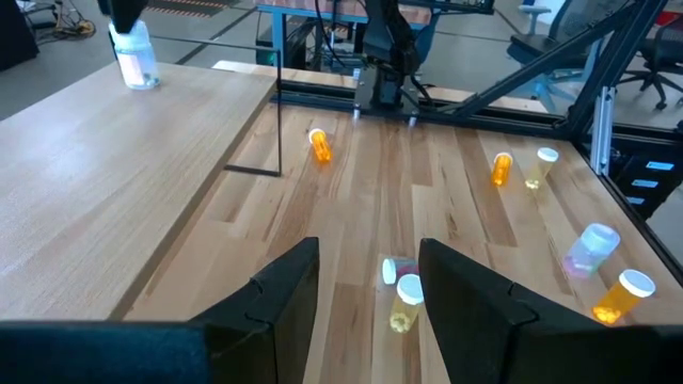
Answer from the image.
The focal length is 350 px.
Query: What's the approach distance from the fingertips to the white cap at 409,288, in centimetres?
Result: 15.9cm
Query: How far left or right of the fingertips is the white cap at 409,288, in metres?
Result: Right 0.046m
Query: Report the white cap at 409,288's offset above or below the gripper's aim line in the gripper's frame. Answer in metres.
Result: Down 0.124m
